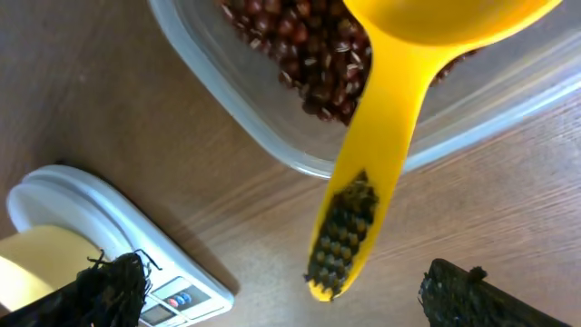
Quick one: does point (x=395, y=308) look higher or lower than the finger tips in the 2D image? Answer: Point (x=395, y=308) is lower in the 2D image.
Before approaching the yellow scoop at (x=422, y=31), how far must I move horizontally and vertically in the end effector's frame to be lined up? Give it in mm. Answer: It's 37mm right and 71mm up in the gripper's frame.
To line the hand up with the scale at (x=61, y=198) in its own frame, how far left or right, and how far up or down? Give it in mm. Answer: To line the gripper up with the scale at (x=61, y=198) in its own frame, it should move 190mm left and 56mm down.
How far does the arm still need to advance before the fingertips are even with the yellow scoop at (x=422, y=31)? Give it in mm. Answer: 17mm from the fingertips.
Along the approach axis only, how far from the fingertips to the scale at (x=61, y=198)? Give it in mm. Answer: 136mm from the fingertips.
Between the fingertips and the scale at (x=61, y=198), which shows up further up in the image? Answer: In the image, the scale at (x=61, y=198) appears further up.
